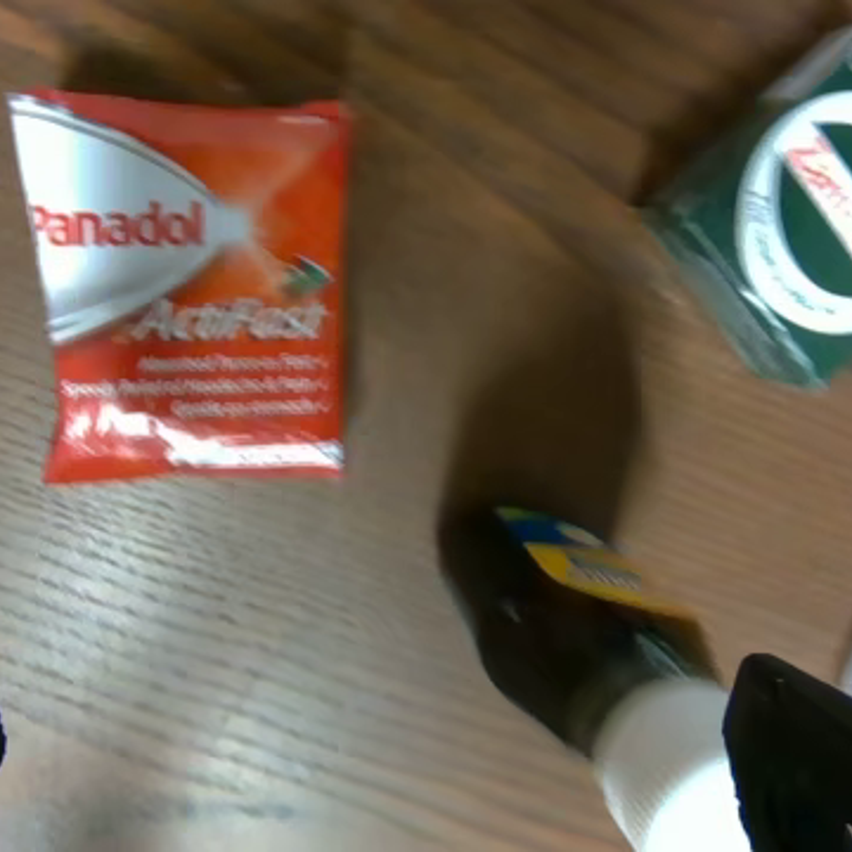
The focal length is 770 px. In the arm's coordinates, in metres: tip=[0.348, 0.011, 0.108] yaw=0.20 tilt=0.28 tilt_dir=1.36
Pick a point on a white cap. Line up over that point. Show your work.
White cap: pixel (661, 753)
Going straight down, the gripper lands at: (297, 491)
Error right in the picture ≈ 0.053 m
Error up in the picture ≈ -0.023 m
Picture right, in the arm's axes = (cos(yaw), sin(yaw)) = (cos(0.20), sin(0.20)) = (0.980, 0.199)
Picture up, in the arm's axes = (-sin(yaw), cos(yaw)) = (-0.199, 0.980)
Move = error right · picture right + error up · picture up = 0.053 · (0.980, 0.199) + (-0.023) · (-0.199, 0.980) = (0.057, -0.012) m
Target = tip + move = (0.348, 0.011) + (0.057, -0.012) = (0.405, -0.001) m
Length of the move = √(0.057² + (-0.012)²) = 0.058 m
Lined up to begin with (within 0.02 m)? 0.058 ≥ 0.02, so no
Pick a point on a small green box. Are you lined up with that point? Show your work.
Small green box: pixel (820, 216)
Going straight down, the gripper lands at: (297, 491)
Error right in the picture ≈ 0.129 m
Error up in the picture ≈ 0.067 m
Picture right, in the arm's axes = (cos(yaw), sin(yaw)) = (cos(0.20), sin(0.20)) = (0.980, 0.199)
Picture up, in the arm's axes = (-sin(yaw), cos(yaw)) = (-0.199, 0.980)
Move = error right · picture right + error up · picture up = 0.129 · (0.980, 0.199) + 0.067 · (-0.199, 0.980) = (0.113, 0.091) m
Target = tip + move = (0.348, 0.011) + (0.113, 0.091) = (0.461, 0.102) m
Length of the move = √(0.113² + 0.091²) = 0.145 m
Lined up (within 0.02 m)? 0.145 ≥ 0.02, so no
